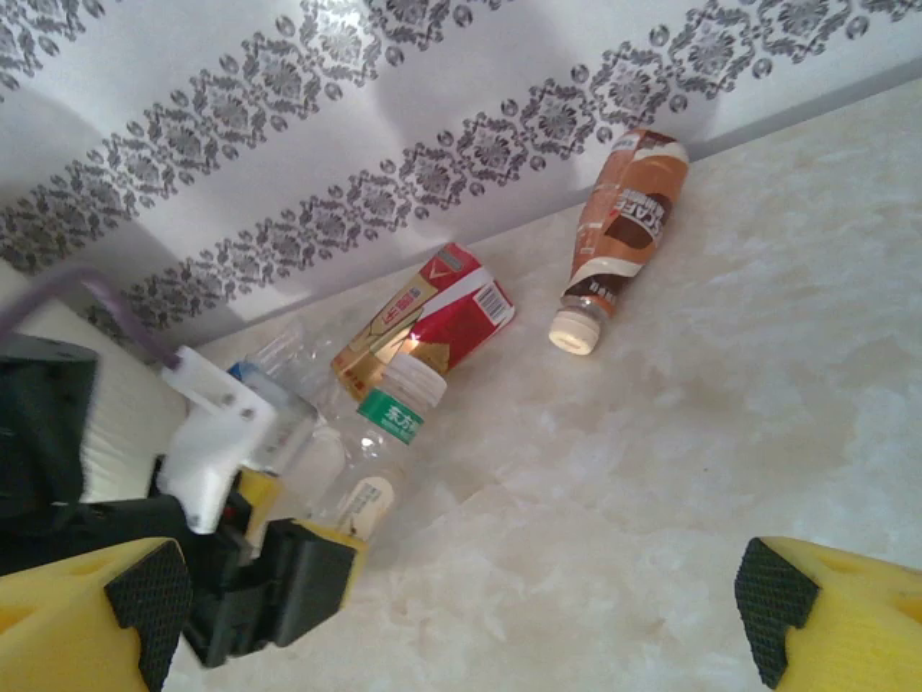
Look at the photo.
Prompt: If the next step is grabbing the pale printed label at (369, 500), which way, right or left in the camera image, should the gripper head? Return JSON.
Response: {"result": "left"}

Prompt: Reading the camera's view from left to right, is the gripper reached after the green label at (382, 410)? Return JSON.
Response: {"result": "yes"}

